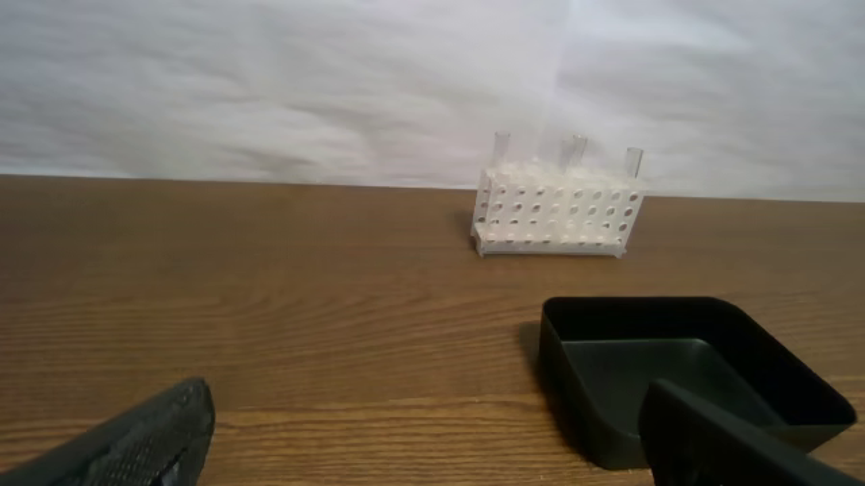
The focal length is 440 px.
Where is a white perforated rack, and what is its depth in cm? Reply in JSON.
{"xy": [554, 208], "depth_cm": 47.8}
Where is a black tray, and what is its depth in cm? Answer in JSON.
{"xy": [619, 342], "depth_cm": 38.4}
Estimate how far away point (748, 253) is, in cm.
57.0
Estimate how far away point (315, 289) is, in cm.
41.2
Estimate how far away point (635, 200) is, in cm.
48.4
